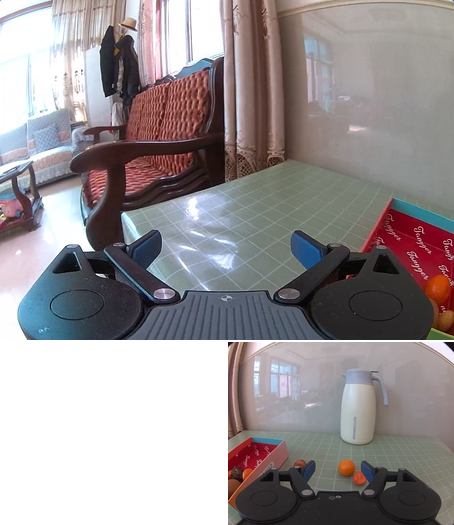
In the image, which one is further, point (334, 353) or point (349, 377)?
point (334, 353)

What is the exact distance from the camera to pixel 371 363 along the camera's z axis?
357mm

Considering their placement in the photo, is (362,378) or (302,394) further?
(302,394)

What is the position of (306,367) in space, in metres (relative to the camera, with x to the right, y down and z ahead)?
(-0.154, -0.329, 0.393)

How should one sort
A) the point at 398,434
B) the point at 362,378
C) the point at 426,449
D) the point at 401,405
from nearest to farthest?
the point at 362,378, the point at 426,449, the point at 401,405, the point at 398,434

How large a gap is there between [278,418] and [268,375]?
27.4 centimetres

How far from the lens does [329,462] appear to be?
283 mm

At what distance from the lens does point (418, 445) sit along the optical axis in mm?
354

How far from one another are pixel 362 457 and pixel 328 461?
100 mm

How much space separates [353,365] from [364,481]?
1.431ft

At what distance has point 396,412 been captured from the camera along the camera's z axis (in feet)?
1.40

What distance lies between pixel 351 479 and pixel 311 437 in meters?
0.26

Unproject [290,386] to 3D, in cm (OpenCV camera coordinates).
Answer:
(-23.6, -25.4, 43.4)

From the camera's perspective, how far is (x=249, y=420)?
528 millimetres

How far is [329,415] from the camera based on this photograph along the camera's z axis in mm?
473

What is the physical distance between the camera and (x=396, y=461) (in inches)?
10.99

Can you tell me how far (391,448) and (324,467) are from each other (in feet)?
0.79

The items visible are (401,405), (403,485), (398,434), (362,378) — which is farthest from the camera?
(398,434)

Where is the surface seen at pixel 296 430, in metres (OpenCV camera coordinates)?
(-0.223, -0.040, 0.518)

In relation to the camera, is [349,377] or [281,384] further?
[281,384]

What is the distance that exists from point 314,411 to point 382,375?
13.93 inches

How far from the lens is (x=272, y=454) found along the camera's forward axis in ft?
0.70

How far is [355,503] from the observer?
0.05 metres
